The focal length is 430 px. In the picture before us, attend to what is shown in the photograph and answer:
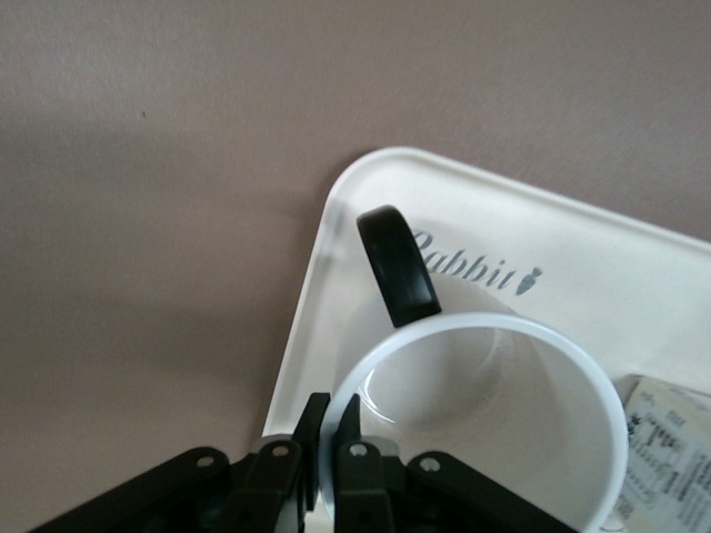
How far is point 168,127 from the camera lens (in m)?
0.195

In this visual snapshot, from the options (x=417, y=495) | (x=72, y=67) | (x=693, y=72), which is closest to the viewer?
(x=417, y=495)

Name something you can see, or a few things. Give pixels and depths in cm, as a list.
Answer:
- black loop handle (399, 267): 12.7 cm

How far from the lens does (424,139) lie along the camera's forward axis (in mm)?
205

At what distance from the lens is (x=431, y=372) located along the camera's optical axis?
211mm

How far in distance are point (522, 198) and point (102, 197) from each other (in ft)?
0.659

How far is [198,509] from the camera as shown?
105 mm

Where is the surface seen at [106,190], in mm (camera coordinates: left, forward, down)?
(118, 199, -38)

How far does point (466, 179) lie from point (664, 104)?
10.5 cm

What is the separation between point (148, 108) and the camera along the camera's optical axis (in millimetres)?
192

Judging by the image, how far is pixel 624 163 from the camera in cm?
21.4

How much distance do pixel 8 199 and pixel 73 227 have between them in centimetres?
3.0

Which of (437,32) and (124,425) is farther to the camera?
(124,425)

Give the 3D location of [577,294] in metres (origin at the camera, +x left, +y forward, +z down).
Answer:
(-0.115, 0.226, 0.012)

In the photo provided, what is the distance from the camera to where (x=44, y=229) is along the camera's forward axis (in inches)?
7.94

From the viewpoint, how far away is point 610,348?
0.236 m

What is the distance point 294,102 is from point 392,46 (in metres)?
0.051

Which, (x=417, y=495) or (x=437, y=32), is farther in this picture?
(x=437, y=32)
